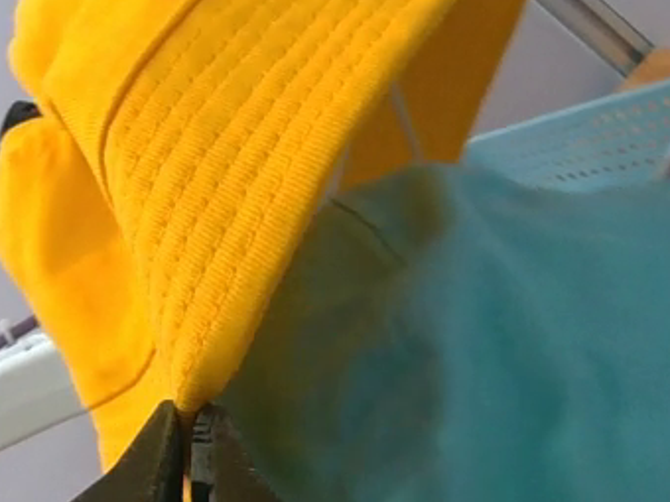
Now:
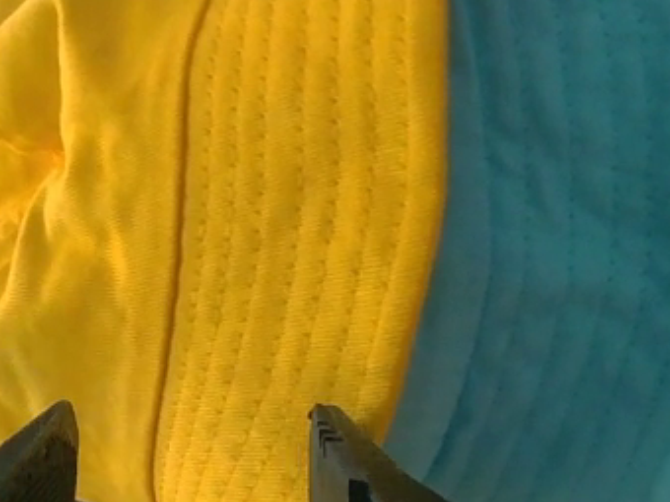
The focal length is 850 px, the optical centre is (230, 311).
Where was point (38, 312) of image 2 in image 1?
moved
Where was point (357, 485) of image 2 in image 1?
on the gripper
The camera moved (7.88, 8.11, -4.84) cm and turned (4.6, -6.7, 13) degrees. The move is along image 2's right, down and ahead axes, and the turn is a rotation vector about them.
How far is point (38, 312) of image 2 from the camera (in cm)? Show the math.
Same point in image 1: it moved, so can't triangulate
Depth ≈ 19.5 cm
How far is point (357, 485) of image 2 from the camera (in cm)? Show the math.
Same point in image 1: it moves with the camera, so can't triangulate
Depth ≈ 10.4 cm
